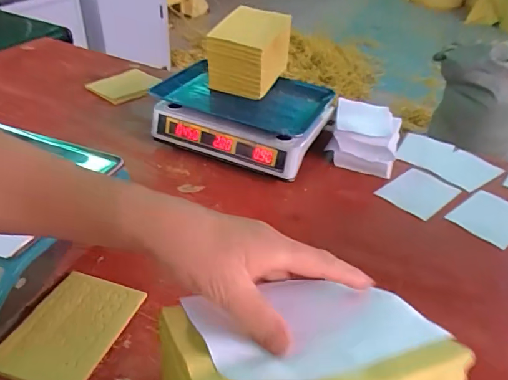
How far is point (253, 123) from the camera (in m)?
0.857
